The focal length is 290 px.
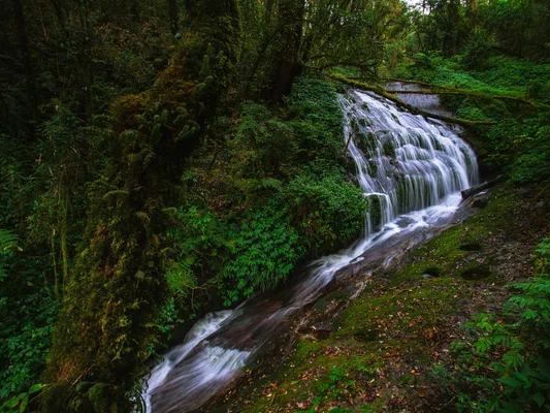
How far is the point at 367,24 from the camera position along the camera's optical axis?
24.8ft

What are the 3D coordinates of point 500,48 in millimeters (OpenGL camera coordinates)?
(13173, 9223, -16345)

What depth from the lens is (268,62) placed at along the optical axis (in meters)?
9.13

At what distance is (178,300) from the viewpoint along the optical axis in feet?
19.8

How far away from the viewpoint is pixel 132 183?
2.42 meters

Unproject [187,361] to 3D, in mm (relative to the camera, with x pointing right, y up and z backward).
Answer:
(-1588, -2827, -5331)

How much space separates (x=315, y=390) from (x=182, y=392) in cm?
264

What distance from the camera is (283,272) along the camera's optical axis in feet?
20.4

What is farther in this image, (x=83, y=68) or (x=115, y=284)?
(x=83, y=68)

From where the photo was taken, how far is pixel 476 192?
8231 mm

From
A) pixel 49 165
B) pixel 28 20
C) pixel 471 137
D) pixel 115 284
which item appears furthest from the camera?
pixel 471 137

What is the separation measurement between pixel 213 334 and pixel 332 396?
3.38 m

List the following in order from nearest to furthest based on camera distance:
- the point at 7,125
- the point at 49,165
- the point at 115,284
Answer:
the point at 115,284, the point at 49,165, the point at 7,125

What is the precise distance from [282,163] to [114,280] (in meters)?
6.12

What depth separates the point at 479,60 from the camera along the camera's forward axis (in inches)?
665

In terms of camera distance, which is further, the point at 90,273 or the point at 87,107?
the point at 87,107

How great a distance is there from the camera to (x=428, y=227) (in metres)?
7.41

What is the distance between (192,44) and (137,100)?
0.86 m

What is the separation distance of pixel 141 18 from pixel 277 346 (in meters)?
12.5

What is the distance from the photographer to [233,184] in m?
7.22

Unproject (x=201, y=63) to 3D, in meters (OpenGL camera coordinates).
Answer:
(-0.72, 1.42, -2.90)

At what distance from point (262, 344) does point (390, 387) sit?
240cm

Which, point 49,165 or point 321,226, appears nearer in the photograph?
point 49,165
